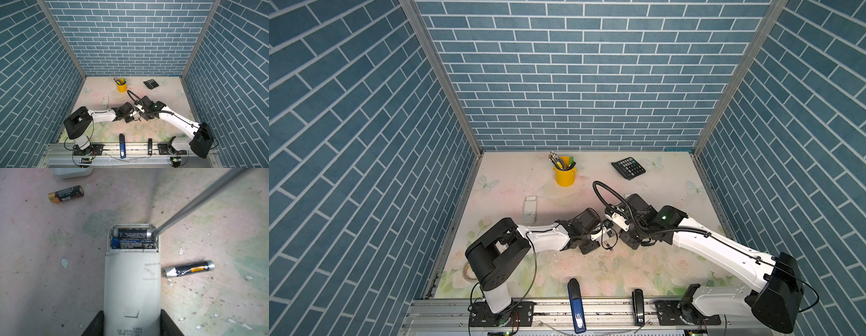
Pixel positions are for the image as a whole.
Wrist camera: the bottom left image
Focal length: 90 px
Report the longest visible dimension of the gold-ended battery at column 65, row 194. Measure in mm. about 45 mm
Which is nearest the camera out of the black battery at column 132, row 233 and the gold-ended battery at column 65, row 194? the black battery
